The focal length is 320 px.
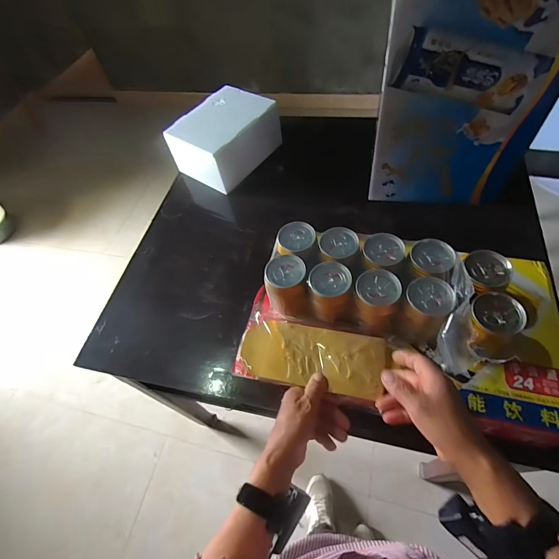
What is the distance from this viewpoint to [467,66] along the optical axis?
0.507 meters

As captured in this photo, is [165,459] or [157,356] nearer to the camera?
[157,356]

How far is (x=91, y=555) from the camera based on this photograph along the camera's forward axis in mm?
1184

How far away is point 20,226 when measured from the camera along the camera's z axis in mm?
2198

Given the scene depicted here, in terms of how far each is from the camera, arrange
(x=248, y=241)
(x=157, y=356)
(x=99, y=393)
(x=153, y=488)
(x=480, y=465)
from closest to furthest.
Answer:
(x=480, y=465)
(x=157, y=356)
(x=248, y=241)
(x=153, y=488)
(x=99, y=393)

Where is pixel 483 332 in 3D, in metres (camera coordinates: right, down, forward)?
(0.253, 0.066, 0.403)

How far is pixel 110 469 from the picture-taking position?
1.319m

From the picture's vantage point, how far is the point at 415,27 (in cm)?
47.5

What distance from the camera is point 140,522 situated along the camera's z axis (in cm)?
120.2

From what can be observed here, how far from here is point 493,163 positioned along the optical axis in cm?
64.4

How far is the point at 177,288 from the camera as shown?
0.711 m

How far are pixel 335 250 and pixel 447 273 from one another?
15.8cm

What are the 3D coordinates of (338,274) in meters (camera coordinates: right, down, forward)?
(0.085, -0.007, 0.469)

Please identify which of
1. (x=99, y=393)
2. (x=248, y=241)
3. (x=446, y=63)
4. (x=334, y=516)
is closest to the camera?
(x=446, y=63)

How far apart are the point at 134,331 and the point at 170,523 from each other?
938 mm

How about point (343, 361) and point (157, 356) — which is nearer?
point (343, 361)

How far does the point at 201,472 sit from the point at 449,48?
145.2 centimetres

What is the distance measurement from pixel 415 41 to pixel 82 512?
1.758m

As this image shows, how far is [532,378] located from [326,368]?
0.281 m

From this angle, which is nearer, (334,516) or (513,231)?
(513,231)

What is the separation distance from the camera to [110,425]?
1419 mm

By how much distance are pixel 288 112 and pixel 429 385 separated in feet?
8.092

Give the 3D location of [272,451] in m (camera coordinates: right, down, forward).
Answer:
(-0.008, 0.207, 0.391)
